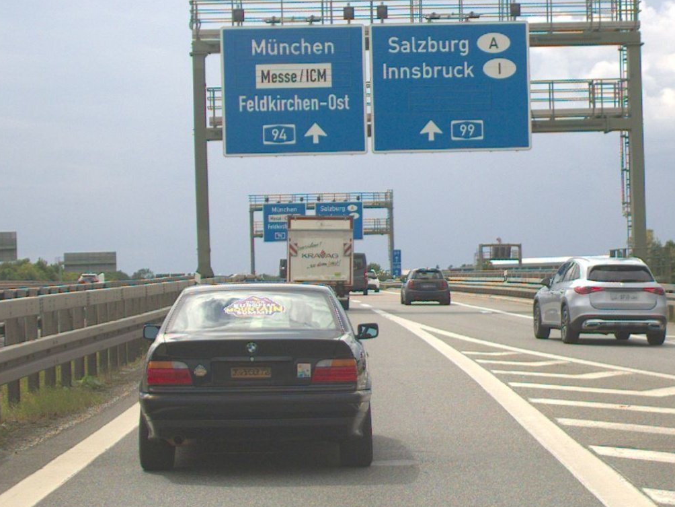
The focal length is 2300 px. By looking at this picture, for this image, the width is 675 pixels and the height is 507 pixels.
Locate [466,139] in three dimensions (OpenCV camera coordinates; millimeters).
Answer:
(4290, -3750, 76384)

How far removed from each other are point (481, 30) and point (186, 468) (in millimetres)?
61401

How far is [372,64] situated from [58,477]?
6027 centimetres

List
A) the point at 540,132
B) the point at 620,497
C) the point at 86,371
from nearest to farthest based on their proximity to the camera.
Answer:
the point at 620,497, the point at 86,371, the point at 540,132

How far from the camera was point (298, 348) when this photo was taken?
15.0 meters

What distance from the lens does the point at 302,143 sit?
250 ft

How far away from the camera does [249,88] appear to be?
76245mm

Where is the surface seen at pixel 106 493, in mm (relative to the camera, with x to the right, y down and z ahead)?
(-1547, 1593, 15459)

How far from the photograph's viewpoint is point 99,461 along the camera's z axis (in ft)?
58.8

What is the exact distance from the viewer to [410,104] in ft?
250

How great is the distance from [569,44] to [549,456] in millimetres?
59999

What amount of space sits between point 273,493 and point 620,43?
6311 centimetres

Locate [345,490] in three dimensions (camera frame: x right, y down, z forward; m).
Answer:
(0.05, 1.57, 15.37)

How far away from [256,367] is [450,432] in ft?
19.0

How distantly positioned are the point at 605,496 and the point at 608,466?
80.8 inches

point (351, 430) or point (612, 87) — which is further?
point (612, 87)

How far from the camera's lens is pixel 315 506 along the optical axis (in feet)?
47.1

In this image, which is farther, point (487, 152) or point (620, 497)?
point (487, 152)

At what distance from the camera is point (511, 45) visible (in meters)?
76.4

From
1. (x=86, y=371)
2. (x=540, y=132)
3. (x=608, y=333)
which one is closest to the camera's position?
(x=86, y=371)

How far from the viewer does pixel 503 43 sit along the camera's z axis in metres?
76.5

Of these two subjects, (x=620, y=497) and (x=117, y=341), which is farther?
(x=117, y=341)

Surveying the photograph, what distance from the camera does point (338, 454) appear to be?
15.8 m
